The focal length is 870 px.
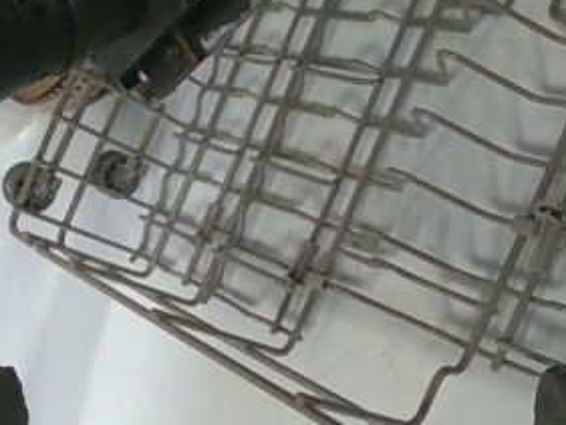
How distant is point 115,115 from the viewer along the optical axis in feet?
2.065

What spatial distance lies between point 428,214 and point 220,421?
6.53 inches

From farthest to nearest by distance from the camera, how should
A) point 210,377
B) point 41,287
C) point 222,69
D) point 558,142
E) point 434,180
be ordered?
point 41,287
point 222,69
point 210,377
point 434,180
point 558,142

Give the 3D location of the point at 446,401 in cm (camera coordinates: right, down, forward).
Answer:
(7.4, 8.6, 38.8)

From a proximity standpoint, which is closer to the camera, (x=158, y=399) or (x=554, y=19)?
(x=554, y=19)

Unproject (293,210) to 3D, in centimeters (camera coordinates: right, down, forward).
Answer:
(0.5, 0.0, 48.3)

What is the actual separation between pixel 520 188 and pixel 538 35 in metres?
0.076

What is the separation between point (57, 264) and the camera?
24.08 inches

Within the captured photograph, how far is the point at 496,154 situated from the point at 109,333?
0.949 ft

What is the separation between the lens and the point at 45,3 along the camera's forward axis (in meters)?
0.311

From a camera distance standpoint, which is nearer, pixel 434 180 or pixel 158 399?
pixel 434 180

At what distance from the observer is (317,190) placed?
18.95 inches

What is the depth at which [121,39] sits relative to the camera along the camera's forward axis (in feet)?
1.188

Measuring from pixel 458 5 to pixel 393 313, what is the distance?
0.535 ft

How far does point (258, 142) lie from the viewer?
20.74 inches

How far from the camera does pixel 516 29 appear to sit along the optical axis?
425 millimetres

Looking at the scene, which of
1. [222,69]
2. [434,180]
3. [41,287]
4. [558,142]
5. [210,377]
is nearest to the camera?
[558,142]

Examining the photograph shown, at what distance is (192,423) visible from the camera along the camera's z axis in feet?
1.622

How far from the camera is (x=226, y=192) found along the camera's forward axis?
528 millimetres

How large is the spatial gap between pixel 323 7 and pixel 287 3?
37mm

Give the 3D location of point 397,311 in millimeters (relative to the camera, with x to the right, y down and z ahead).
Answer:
(56, 49, 422)

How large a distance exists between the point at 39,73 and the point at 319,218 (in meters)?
0.193

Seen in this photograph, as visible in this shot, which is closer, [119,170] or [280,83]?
[280,83]
